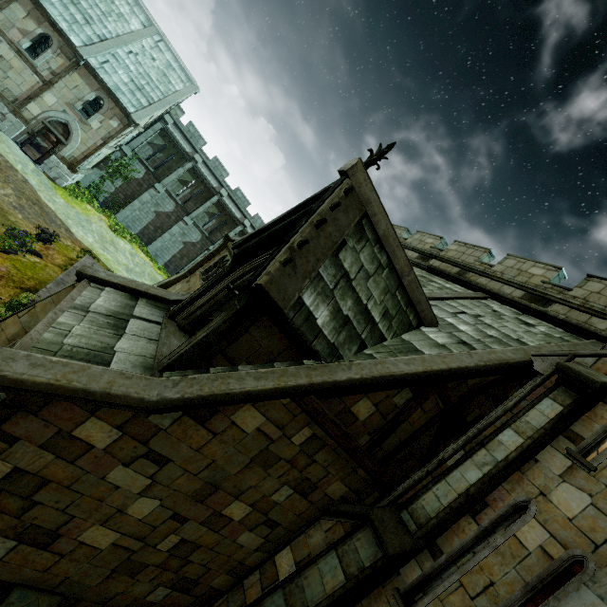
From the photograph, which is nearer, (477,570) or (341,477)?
(477,570)

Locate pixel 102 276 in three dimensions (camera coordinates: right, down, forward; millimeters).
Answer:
(-4921, -663, 7445)

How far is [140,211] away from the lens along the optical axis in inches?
1133

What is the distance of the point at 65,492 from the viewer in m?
4.88

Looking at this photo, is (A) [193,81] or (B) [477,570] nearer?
(B) [477,570]

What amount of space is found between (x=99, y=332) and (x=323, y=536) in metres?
6.58

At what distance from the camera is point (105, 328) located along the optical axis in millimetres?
5941

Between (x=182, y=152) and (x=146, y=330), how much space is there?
27.4 m

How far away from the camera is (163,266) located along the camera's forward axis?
3102 cm

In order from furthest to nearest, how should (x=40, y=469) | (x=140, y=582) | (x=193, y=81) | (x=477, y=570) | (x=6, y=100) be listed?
(x=193, y=81), (x=6, y=100), (x=140, y=582), (x=477, y=570), (x=40, y=469)

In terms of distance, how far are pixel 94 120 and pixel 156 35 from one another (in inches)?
351

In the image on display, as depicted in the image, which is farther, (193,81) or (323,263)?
(193,81)

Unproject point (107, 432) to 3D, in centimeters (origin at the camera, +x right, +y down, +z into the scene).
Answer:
(-304, 199, 471)

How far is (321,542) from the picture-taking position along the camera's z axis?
6902 mm

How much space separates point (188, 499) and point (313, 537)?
324 centimetres

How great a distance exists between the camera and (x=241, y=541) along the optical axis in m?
6.74

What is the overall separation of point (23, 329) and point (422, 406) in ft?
31.4

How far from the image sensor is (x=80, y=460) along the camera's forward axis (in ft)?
15.6

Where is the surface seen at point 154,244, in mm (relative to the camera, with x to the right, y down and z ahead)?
(-14581, -5786, 29625)

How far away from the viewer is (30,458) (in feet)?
14.7

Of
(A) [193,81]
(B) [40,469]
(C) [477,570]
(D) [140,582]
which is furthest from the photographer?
(A) [193,81]

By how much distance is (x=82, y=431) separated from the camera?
457cm

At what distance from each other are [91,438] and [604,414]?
9.37 metres
